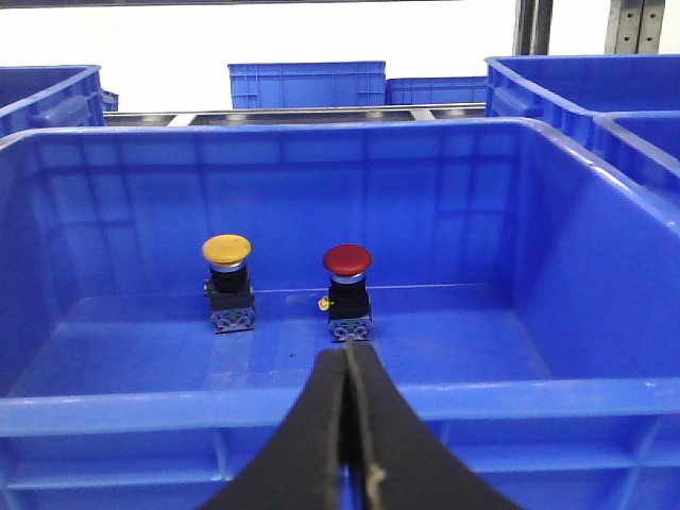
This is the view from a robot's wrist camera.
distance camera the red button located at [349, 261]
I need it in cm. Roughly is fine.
39 centimetres
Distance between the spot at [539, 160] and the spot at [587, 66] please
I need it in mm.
359 millimetres
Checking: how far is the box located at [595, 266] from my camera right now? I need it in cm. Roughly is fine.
32 centimetres
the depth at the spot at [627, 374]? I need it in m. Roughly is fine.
0.29 metres
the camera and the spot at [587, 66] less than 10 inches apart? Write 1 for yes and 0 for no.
0
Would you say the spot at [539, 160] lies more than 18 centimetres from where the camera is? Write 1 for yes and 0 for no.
1
